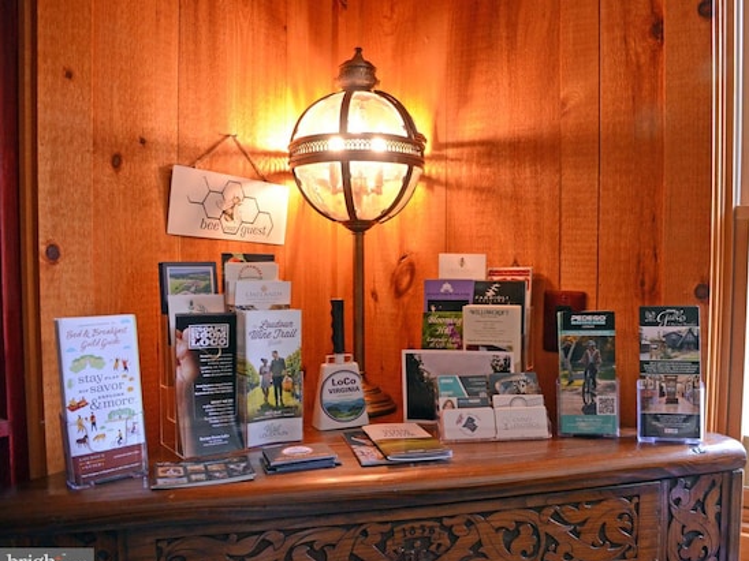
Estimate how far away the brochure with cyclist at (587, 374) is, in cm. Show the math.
Edges: (588, 311), (587, 436)
True span ≈ 28.1 cm
Span in the image = √((588 - 587)² + (436 - 311)²) = 125 px
Focal length ≈ 680 px
Distance from the camera = focal length × true span / span in the image = 680 × 28.1 / 125 = 152.9 cm
